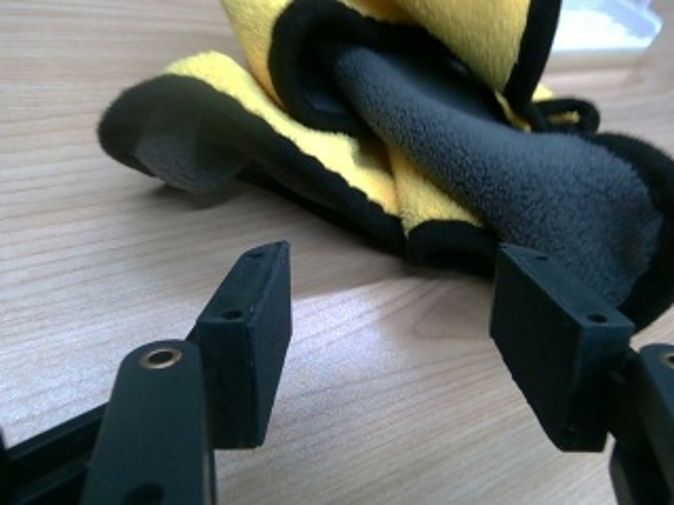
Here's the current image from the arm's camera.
Estimate depth: the cloth seen at (451, 135).
Roughly 14.0 cm from the viewpoint.
Say which is more distant from the camera: the point at (576, 341) or the point at (312, 344).
That's the point at (312, 344).
Say the depth of the point at (559, 123).
Roughly 17.9 cm from the viewpoint.
